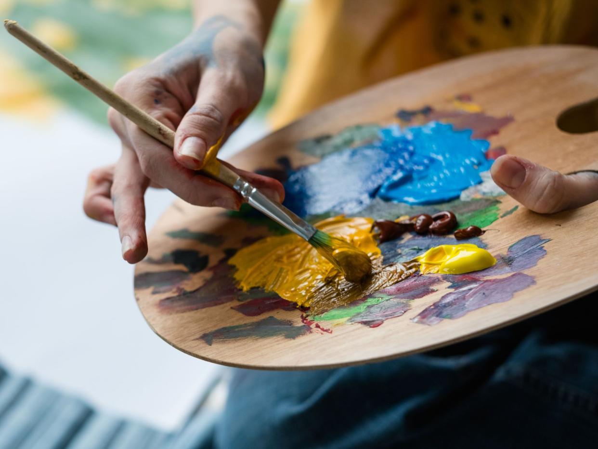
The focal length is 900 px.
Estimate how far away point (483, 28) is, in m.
0.746
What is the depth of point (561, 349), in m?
0.584
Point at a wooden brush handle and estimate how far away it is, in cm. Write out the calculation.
Pixel: (113, 99)
Opposite edges: (4, 21), (234, 183)
Span in the image = √((234 - 4)² + (183 - 21)²) = 281 px
Real span ≈ 16.5 cm
Depth = focal length · real span / span in the image = 900 · 16.5 / 281 = 52.8 cm
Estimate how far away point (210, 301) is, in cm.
54.9
